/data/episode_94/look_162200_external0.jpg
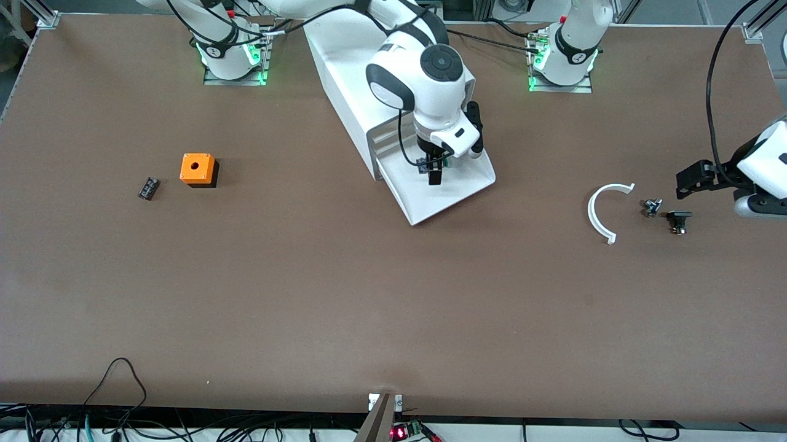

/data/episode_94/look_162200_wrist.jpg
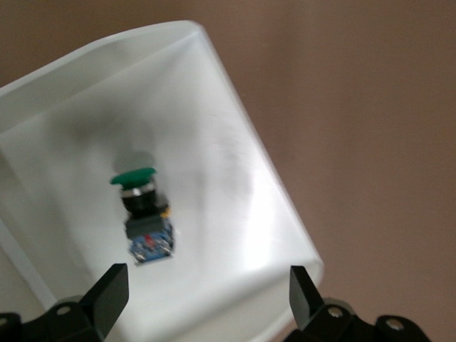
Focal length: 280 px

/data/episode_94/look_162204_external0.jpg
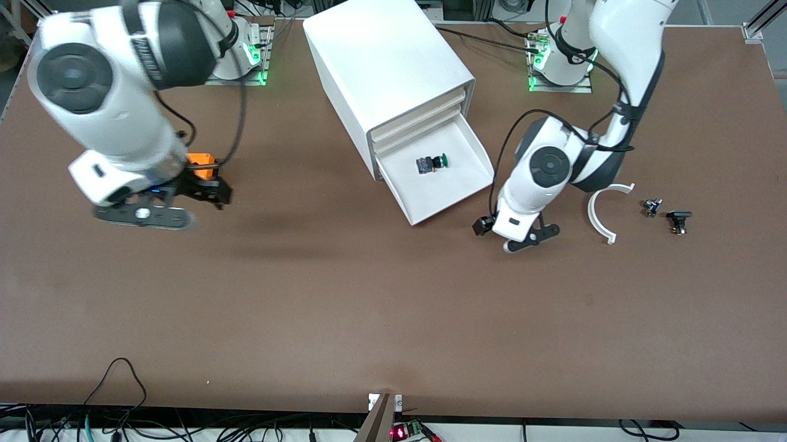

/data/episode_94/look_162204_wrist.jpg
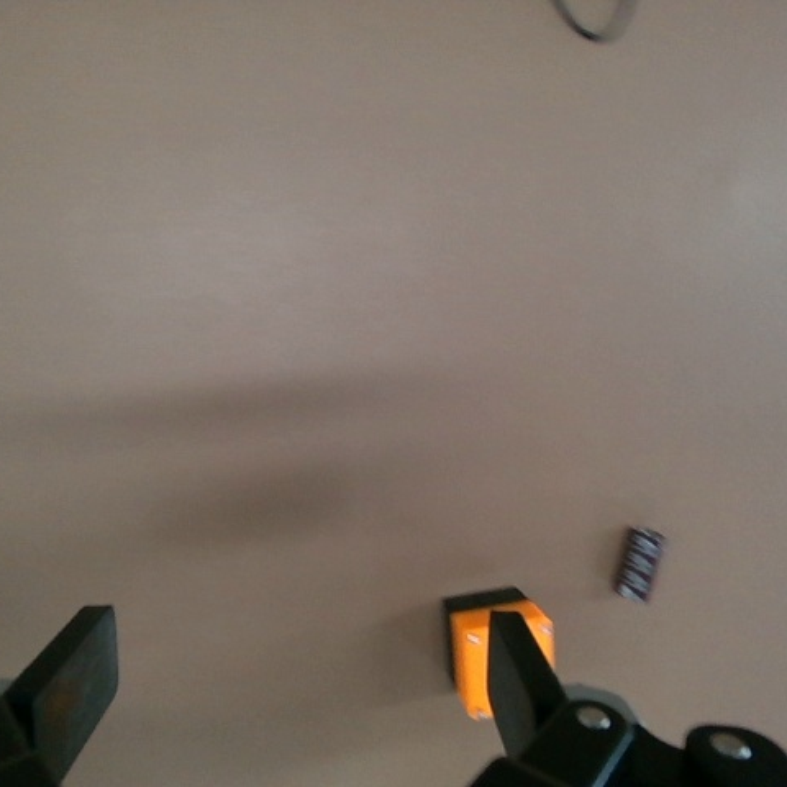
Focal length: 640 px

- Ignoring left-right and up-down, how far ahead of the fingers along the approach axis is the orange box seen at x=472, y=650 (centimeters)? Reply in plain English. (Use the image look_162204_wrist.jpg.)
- 32.0 centimetres.
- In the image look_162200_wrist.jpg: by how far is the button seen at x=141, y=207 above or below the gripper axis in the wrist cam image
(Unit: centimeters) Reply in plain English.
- Moving 1.6 centimetres up aligns it.
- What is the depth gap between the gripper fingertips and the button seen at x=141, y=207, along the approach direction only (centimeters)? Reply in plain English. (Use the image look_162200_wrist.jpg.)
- Looks like 9.5 centimetres.
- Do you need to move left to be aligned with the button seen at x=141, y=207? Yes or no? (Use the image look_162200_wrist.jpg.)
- Yes
